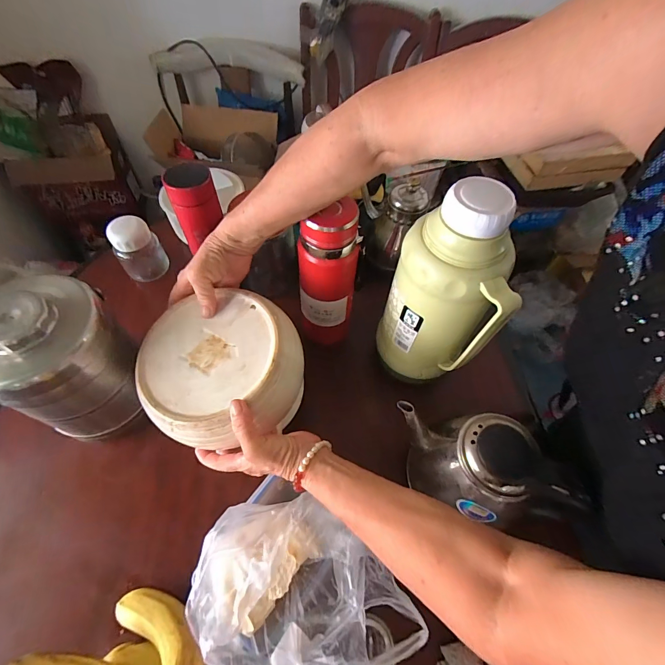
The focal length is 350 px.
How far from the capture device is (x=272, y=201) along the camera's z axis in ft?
1.20

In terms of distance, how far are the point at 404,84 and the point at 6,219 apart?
67.57 inches

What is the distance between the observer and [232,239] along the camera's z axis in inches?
16.00

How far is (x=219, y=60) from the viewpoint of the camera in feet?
3.60

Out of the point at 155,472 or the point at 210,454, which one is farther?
the point at 155,472

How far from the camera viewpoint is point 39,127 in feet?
3.92

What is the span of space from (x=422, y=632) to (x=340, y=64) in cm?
141.7

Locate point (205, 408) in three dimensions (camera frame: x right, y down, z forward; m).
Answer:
(-0.136, 0.082, 0.378)

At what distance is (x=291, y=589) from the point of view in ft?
1.19

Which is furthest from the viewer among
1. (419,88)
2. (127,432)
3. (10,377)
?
(127,432)

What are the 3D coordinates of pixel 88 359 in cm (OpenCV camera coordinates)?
(-27.8, 3.1, 40.2)

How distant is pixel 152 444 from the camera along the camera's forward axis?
49.0 cm

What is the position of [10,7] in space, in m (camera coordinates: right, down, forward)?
(-0.870, -0.876, 0.952)

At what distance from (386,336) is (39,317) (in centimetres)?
40.9

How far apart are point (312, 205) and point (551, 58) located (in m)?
0.22

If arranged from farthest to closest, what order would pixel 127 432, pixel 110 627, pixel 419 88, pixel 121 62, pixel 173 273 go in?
1. pixel 121 62
2. pixel 173 273
3. pixel 127 432
4. pixel 110 627
5. pixel 419 88

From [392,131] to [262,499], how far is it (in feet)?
1.30

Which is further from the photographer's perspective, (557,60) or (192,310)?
(192,310)

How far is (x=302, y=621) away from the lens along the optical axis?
344mm

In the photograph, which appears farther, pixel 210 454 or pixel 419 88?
pixel 210 454

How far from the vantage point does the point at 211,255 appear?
0.41 meters

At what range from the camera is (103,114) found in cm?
129.0

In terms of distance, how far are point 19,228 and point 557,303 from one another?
2113 millimetres
